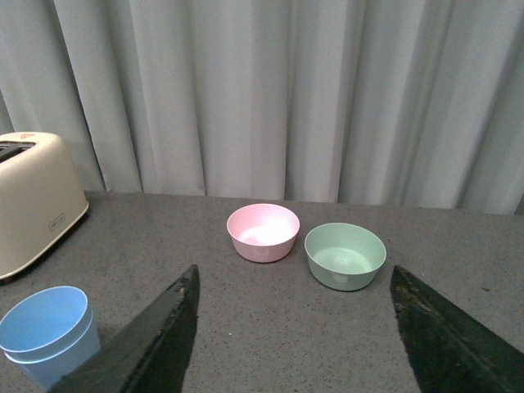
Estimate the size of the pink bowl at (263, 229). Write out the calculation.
Real size: about 11.2 cm
Edges: (229, 233), (296, 233)
Apparent size = 296 - 229 = 67 px
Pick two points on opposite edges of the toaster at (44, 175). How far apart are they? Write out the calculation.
Real size: about 20.2 cm
Edges: (44, 133), (44, 250)
Apparent size = 250 - 133 = 117 px
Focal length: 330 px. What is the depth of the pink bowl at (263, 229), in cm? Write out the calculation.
Depth = focal length * real size / apparent size = 330 * 11.2 / 67 = 55.2 cm
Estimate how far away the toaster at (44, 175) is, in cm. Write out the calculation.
Depth = focal length * real size / apparent size = 330 * 20.2 / 117 = 57.0 cm
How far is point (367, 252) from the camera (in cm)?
50.8
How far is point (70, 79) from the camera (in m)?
0.600
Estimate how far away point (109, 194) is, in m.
0.715
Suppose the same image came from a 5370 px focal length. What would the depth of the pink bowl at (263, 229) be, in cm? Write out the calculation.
Depth = focal length * real size / apparent size = 5370 * 11.2 / 67 = 897.7 cm
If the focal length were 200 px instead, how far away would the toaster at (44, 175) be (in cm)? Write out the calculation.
Depth = focal length * real size / apparent size = 200 * 20.2 / 117 = 34.5 cm
